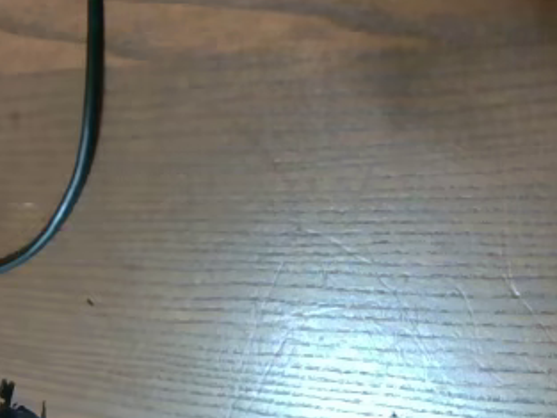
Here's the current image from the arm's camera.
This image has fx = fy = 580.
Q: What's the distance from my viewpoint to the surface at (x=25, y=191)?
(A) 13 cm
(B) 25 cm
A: (B)
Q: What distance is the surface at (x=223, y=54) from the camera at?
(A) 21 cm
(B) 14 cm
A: (A)
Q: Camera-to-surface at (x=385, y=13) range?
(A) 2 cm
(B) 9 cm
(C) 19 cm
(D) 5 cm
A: (C)
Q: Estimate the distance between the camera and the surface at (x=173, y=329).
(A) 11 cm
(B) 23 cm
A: (B)
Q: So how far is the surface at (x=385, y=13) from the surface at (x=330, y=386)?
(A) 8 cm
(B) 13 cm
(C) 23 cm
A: (B)
